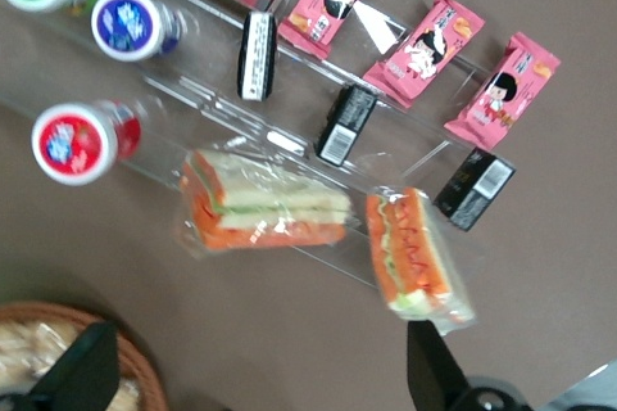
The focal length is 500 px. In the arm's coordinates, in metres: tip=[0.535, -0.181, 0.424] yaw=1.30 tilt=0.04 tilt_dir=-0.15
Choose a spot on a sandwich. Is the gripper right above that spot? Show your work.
Sandwich: pixel (248, 203)
Where the gripper would land: (286, 164)
Offset right in the picture ≈ -0.024 m
Offset up in the picture ≈ -0.010 m
Picture right, in the arm's axes = (cos(yaw), sin(yaw)) = (cos(1.30), sin(1.30)) = (0.267, 0.964)
Picture up, in the arm's axes = (-sin(yaw), cos(yaw)) = (-0.964, 0.267)
Move = offset right × picture right + offset up × picture up = -0.024 × (0.267, 0.964) + (-0.010) × (-0.964, 0.267) = (0.003, -0.026) m
Goal = tip + move = (0.535, -0.181) + (0.003, -0.026) = (0.538, -0.207) m
Length of the move = √(0.003² + (-0.026)²) = 0.026 m
Lined up (within 0.02 m)? 0.026 ≥ 0.02, so no
